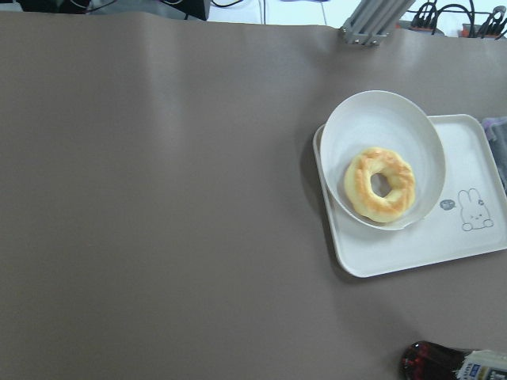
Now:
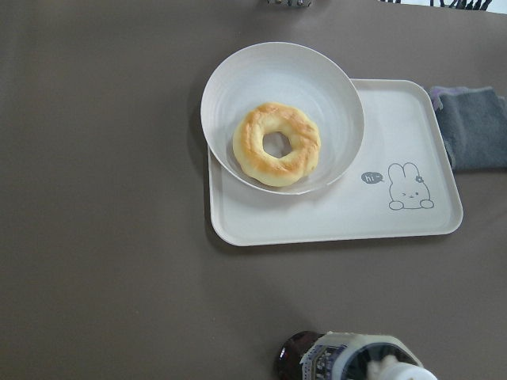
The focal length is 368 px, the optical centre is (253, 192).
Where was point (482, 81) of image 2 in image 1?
out of view
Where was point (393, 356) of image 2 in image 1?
out of view
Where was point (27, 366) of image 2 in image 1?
out of view
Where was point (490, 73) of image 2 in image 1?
out of view
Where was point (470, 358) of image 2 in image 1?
out of view
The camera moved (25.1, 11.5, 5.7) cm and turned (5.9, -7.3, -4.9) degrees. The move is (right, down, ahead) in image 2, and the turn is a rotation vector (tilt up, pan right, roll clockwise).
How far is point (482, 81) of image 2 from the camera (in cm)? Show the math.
Same point in image 1: out of view, so can't triangulate
Depth ≈ 54.3 cm
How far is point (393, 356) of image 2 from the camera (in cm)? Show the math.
Same point in image 1: out of view, so can't triangulate
Depth ≈ 20.6 cm
